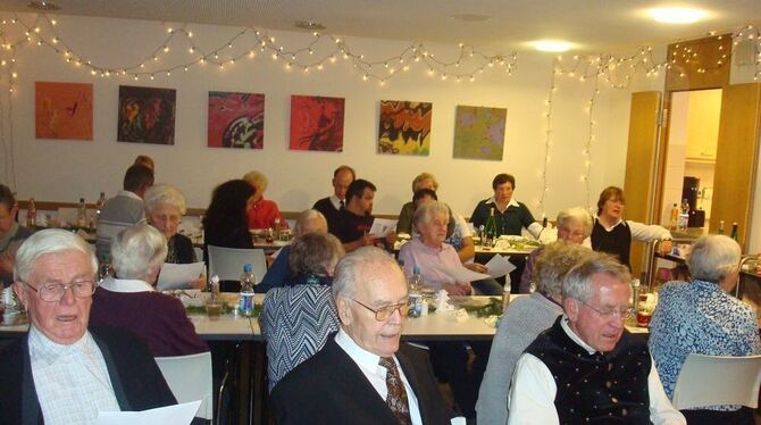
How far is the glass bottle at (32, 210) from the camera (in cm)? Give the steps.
Opposite edges: (33, 198), (30, 226)
Physical span ≈ 27.2 cm
Span in the image = √((33 - 30)² + (226 - 198)²) = 28 px
Focal length ≈ 760 px
Depth = focal length × physical span / span in the image = 760 × 27.2 / 28 = 738.3 cm
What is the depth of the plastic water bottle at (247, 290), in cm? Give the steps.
Opposite edges: (248, 263), (245, 317)
Physical span ≈ 29.9 cm
Span in the image = √((248 - 245)² + (317 - 263)²) = 54 px
Depth = focal length × physical span / span in the image = 760 × 29.9 / 54 = 420.8 cm
